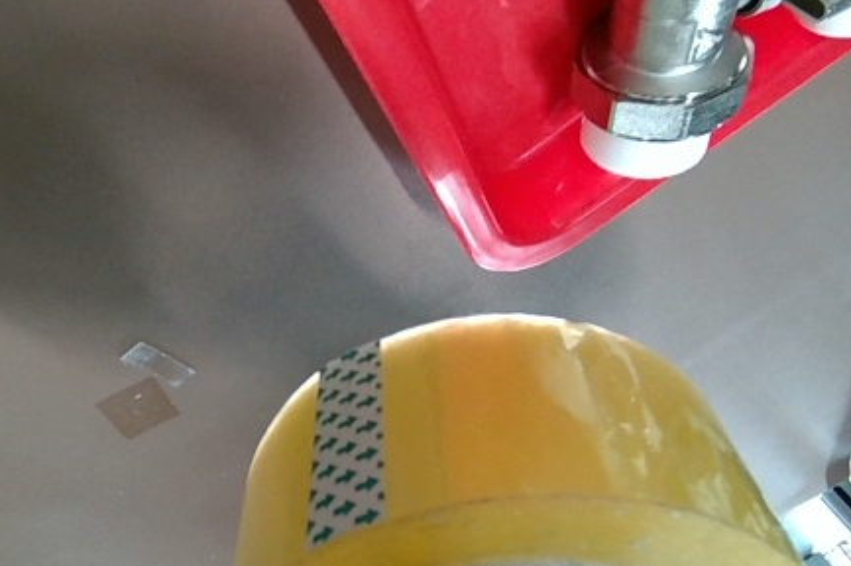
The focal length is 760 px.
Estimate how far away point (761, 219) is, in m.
0.397
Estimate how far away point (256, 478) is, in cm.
15.1
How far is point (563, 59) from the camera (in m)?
0.250
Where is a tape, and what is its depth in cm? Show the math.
Pixel: (535, 445)
Endpoints: (236, 558), (798, 563)
Size in pixels = sqrt((798 - 236)^2 + (563 - 558)^2) = 562 px
True size ≈ 9.2 cm
Distance = focal length * true size / size in pixels = 760 * 9.2 / 562 = 12.4 cm
